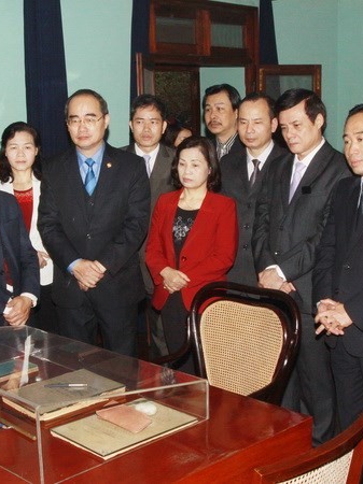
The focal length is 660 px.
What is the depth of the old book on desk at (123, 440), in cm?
172.2
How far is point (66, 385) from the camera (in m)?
1.75
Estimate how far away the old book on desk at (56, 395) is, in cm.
171.4
